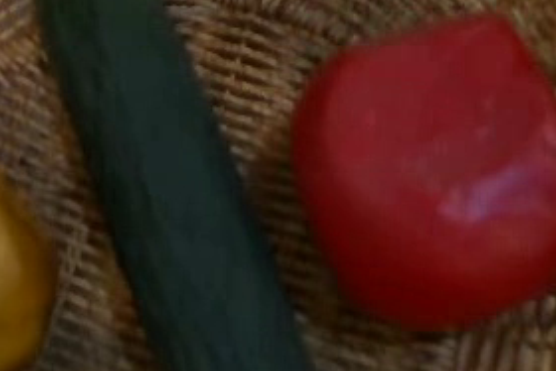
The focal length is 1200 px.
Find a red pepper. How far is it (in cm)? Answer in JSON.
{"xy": [443, 165], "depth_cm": 27.9}
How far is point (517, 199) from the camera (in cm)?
27.6
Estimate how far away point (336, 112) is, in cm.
29.0
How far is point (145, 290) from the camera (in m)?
0.30
